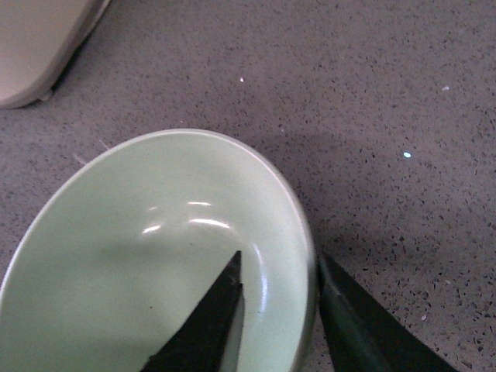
Aiming the tool tip at the green bowl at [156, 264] without moving forward requires 2.3 inches left and 1.9 inches down.
For the fingertips to be even with the green bowl, the arm must advance 1.9 inches.
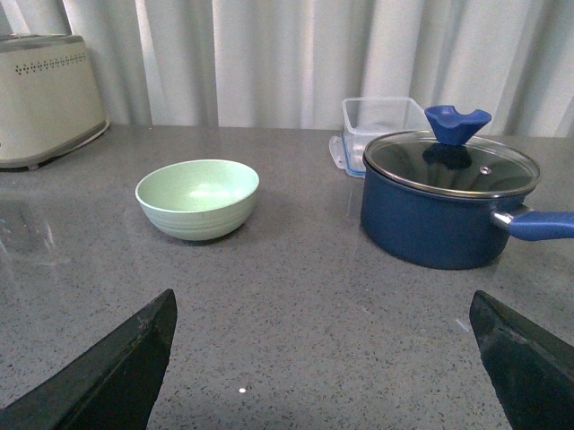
For the fingertips to be even with the green bowl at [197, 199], the arm must advance 12.8 inches.
